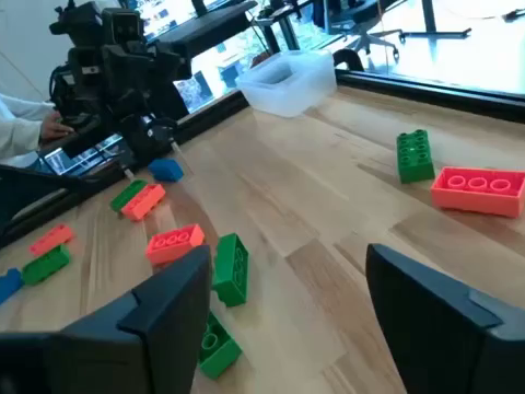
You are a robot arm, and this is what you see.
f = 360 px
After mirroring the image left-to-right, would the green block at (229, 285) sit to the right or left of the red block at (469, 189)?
right

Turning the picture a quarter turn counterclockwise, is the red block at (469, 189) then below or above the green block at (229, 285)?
above

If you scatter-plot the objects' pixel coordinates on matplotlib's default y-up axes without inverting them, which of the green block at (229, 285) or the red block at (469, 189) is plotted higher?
the green block

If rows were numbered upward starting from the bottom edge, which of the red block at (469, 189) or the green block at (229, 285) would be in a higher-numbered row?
the red block

